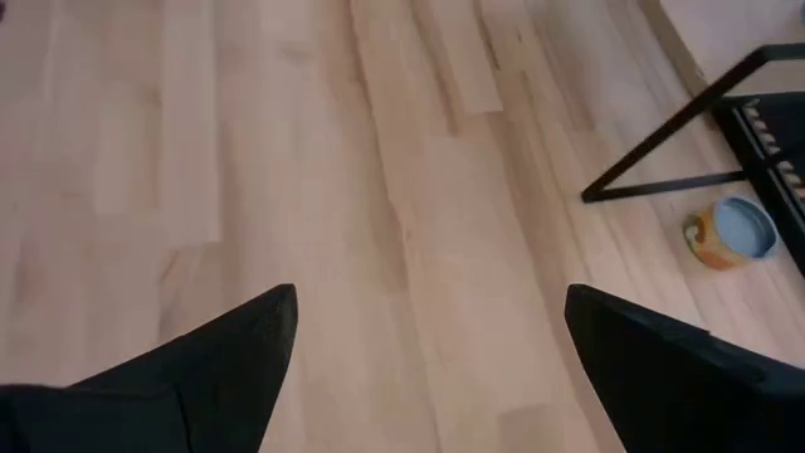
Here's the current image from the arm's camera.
- the can side relative to gripper (left/right): Right
- gripper advance to level with the can: 24.7 centimetres
